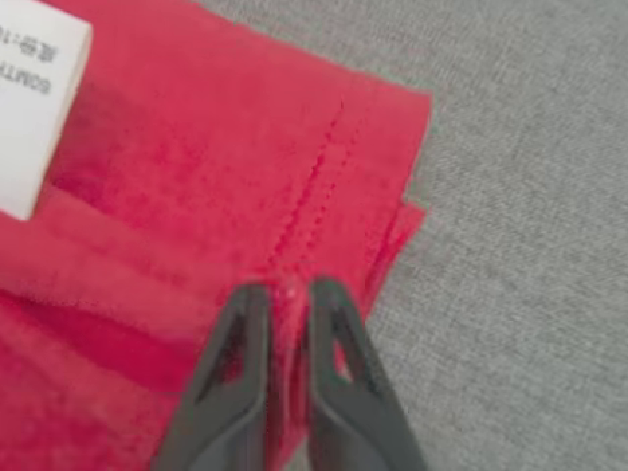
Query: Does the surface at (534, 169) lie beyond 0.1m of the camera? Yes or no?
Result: yes
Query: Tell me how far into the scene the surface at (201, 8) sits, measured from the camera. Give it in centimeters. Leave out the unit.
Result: 13.7
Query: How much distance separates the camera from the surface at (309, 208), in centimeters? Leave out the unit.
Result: 12.7
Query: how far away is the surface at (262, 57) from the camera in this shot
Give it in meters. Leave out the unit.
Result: 0.135
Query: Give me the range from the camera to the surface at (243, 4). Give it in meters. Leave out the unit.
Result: 0.147
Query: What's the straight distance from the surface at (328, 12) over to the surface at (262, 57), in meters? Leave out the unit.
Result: 0.025
